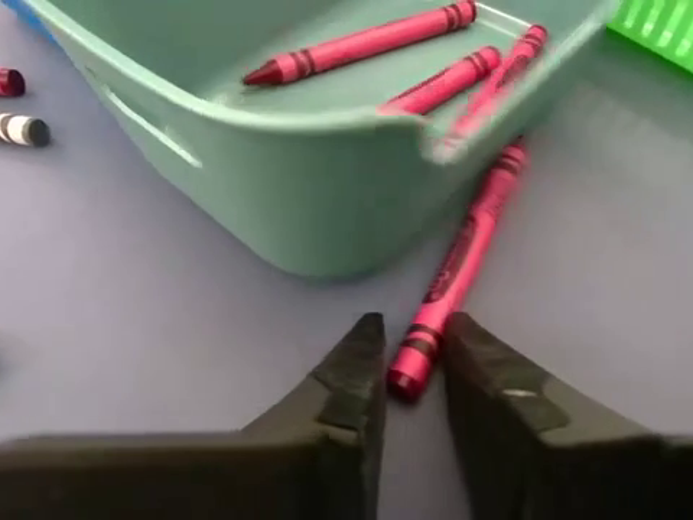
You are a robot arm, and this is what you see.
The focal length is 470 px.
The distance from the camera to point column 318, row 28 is 15.8 cm.
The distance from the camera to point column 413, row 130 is 6.7 cm.
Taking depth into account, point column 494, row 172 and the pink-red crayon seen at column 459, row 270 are 3.4 cm apart.
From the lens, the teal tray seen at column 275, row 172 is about 6.9 cm away.
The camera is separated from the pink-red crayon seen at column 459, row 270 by 10.7 cm.
